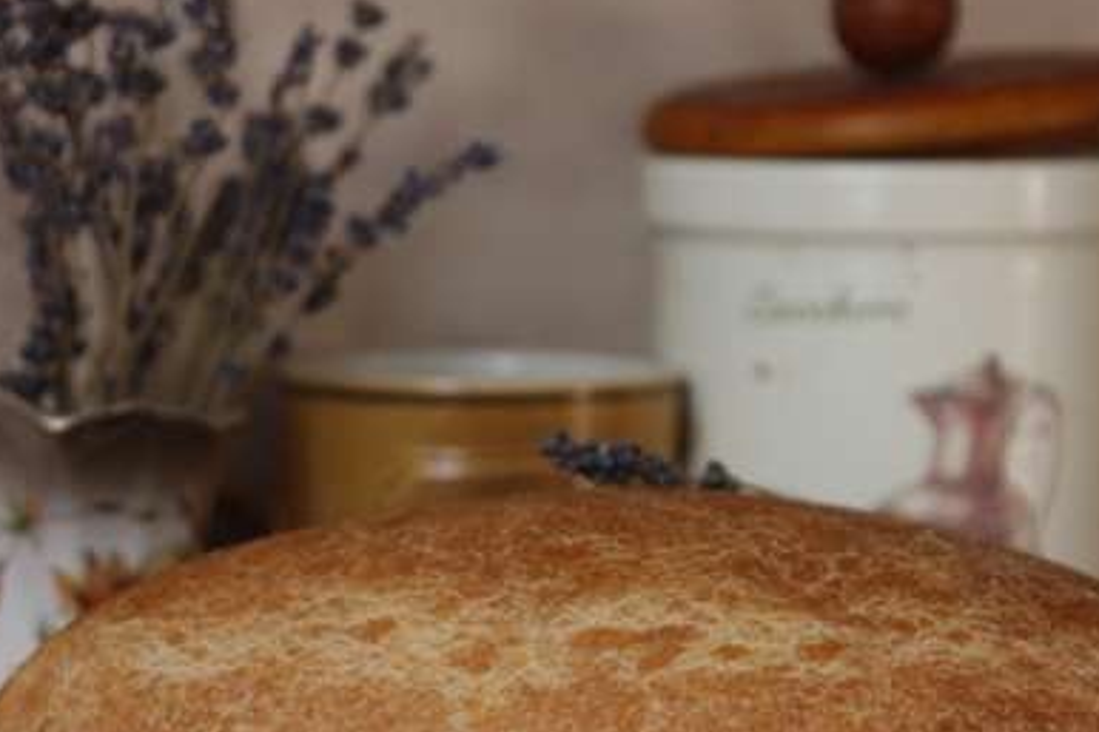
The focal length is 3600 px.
Q: Less than 30 centimeters between the lens and the sprig of lavender on bread at pixel (630, 465)?
A: Yes
B: No
A: B: No
Q: Which has the larger depth value, the point at (1080, 636) or the cream colored canister at pixel (909, 334)?
A: the point at (1080, 636)
B: the cream colored canister at pixel (909, 334)
A: B: the cream colored canister at pixel (909, 334)
Q: camera to the point at (368, 588) distance pls
A: 103.7 centimeters
B: 154.4 centimeters
C: 69.6 centimeters
D: 230.0 centimeters
A: C: 69.6 centimeters
Q: the depth at the point at (579, 610)?
A: 68.2 centimeters
B: 34.7 centimeters
A: A: 68.2 centimeters
Q: How far away does the point at (328, 7) sit from the point where this was shot?
A: 253.1 centimeters
B: 95.8 centimeters
C: 59.0 centimeters
D: 155.7 centimeters
A: B: 95.8 centimeters
Q: Could you tell me how far apart the sprig of lavender on bread at pixel (630, 465) and the cream colored canister at pixel (909, 334) really are?
A: 46.0 centimeters
B: 15.6 centimeters
C: 26.8 centimeters
D: 79.2 centimeters
A: B: 15.6 centimeters
